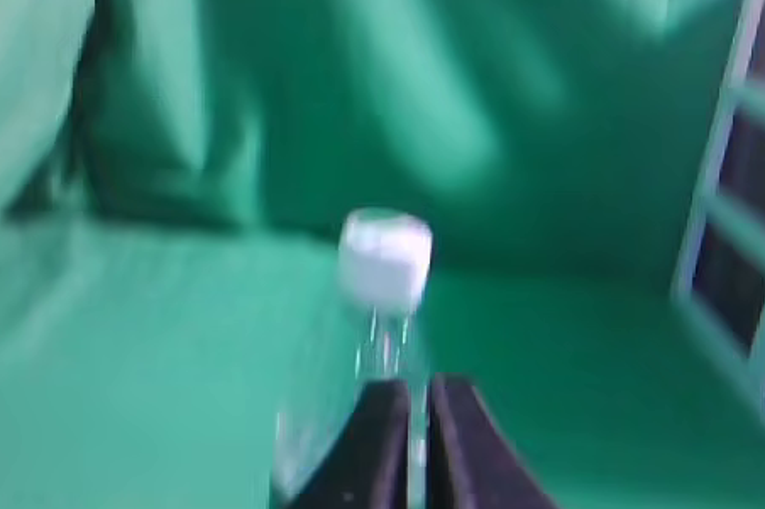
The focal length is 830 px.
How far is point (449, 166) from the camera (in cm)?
72.5
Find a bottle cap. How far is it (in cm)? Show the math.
Location: (383, 242)
Edges: (339, 253), (429, 268)
Span in pixels = sqrt((429 - 339)^2 + (268 - 253)^2) = 91 px
Physical span ≈ 3.1 cm
Distance from the camera = focal length * physical span / span in pixels = 830 * 3.1 / 91 = 28.3 cm
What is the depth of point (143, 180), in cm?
74.0
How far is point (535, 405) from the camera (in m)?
0.580
